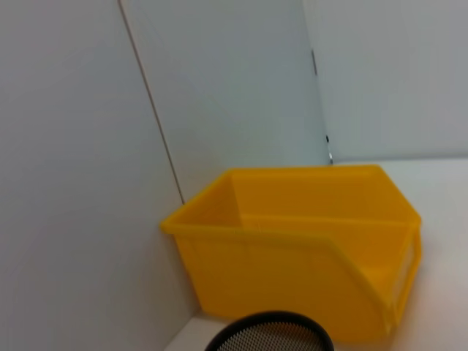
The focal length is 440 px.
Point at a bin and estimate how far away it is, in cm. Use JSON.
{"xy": [307, 248], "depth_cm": 36.4}
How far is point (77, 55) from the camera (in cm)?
36.8
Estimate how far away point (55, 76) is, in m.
0.35
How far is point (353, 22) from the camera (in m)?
0.70
